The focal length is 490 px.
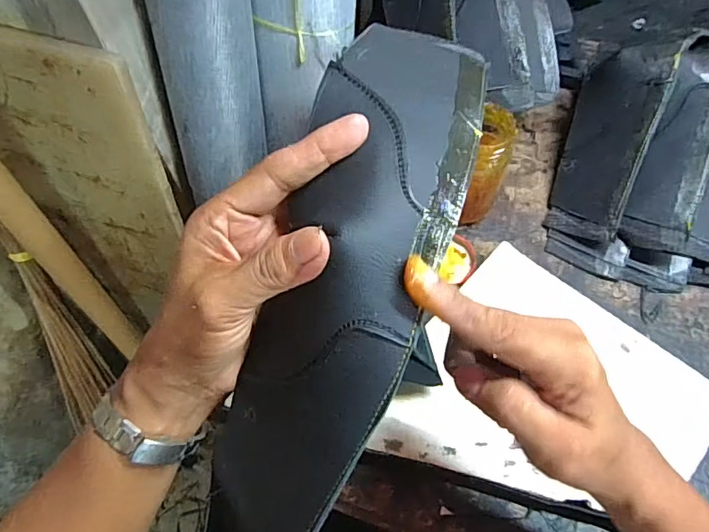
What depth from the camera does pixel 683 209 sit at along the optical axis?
1.414 ft

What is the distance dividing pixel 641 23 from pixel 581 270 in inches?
15.50

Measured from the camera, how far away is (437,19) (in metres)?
0.479

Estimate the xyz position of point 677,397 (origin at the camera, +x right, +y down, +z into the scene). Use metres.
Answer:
(0.259, 0.106, 0.387)

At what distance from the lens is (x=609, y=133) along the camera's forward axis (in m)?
0.473

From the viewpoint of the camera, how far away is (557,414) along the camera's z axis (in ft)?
0.668

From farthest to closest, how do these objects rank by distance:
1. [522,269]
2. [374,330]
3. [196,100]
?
1. [196,100]
2. [522,269]
3. [374,330]

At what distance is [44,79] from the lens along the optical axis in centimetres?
52.4

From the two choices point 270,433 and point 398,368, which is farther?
point 270,433

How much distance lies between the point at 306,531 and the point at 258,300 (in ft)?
0.360

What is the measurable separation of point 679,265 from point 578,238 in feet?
0.299

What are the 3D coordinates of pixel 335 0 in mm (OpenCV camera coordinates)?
(-19, -269, 511)

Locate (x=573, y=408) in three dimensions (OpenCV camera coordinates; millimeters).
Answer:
(94, 61, 206)

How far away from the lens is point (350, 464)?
0.211m

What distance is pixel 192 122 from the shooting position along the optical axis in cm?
55.6

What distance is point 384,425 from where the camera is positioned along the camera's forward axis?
14.91 inches

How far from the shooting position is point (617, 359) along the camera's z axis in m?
0.402

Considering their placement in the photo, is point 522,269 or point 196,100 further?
point 196,100

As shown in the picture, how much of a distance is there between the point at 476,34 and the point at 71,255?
1.966ft

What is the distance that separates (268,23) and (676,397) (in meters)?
0.524

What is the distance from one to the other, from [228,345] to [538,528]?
0.956 feet

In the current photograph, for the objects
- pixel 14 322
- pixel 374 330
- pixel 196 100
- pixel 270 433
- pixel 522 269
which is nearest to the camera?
pixel 374 330

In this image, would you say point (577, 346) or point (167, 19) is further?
point (167, 19)
